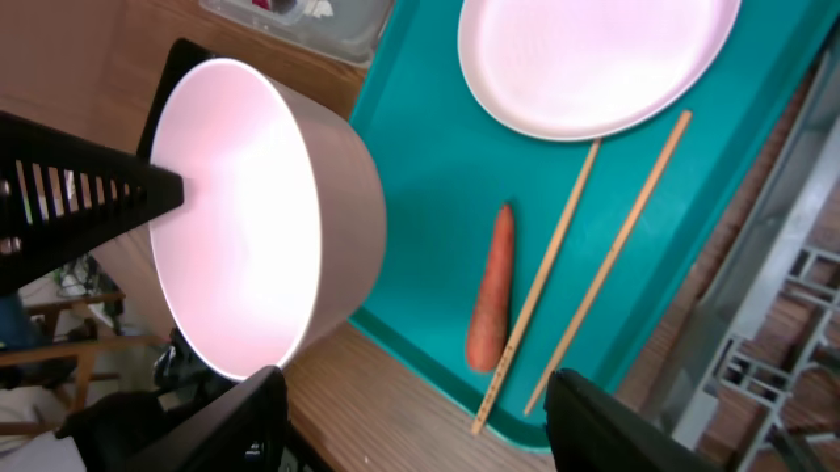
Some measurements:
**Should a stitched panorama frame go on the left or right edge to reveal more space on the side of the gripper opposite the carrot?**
Left

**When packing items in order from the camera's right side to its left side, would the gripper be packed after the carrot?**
Yes

